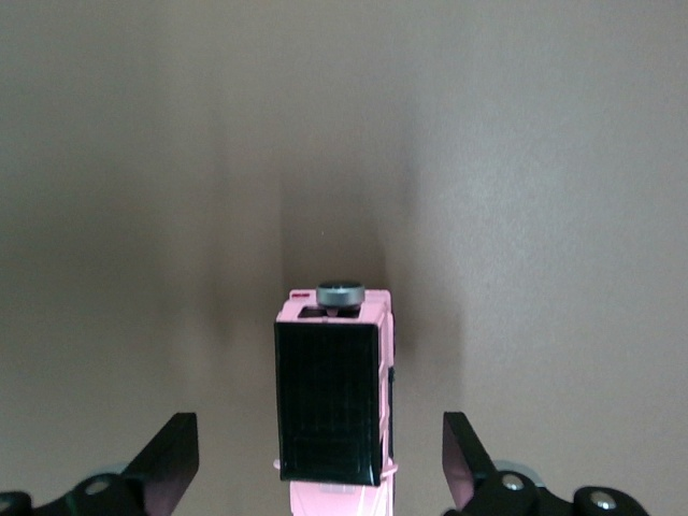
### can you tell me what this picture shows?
a pink plastic object with a glossy black panel and a round grey piece on top sits against a plain greyish surface, with a black gripper finger on either side.

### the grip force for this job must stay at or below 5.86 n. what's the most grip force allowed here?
the grip force can be at most 5.86 n.

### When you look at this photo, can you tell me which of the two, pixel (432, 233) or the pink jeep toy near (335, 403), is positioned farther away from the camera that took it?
The more distant is pixel (432, 233).

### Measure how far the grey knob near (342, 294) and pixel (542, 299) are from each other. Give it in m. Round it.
Close to 0.10 meters.

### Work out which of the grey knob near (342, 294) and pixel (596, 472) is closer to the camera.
Looks like the grey knob near (342, 294).

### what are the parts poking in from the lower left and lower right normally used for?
gripping and holding things

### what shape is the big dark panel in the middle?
roughly a rectangle

